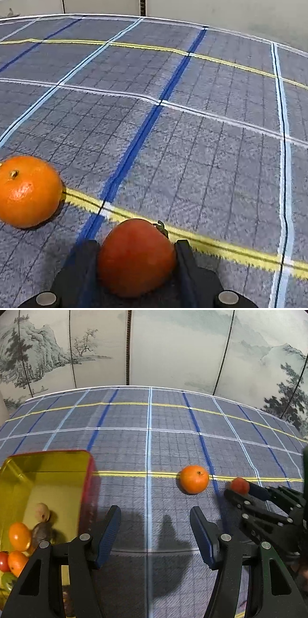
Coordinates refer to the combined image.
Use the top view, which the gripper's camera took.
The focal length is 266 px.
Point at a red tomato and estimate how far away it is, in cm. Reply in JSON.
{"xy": [136, 263], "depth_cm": 9.8}
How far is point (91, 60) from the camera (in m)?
0.27
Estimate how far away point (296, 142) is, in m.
0.18
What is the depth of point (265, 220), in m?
0.14
